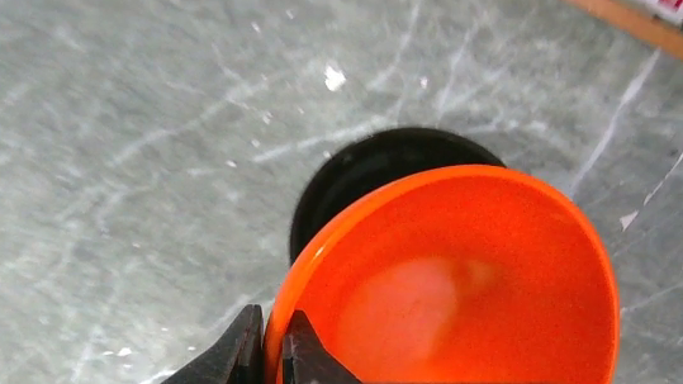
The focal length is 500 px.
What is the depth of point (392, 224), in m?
0.157
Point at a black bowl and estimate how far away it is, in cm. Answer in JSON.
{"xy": [390, 155], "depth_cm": 24.2}
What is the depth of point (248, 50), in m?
0.317
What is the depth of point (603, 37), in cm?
26.6
